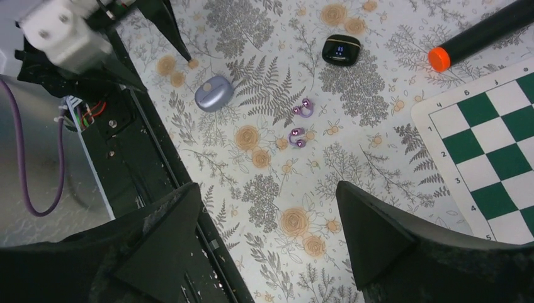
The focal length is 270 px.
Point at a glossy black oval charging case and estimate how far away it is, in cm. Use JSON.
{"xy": [342, 47], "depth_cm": 39.3}
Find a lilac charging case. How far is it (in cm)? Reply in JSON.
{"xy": [214, 93], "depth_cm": 42.9}
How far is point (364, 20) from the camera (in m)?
0.415
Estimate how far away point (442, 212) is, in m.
0.346
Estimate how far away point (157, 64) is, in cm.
50.2
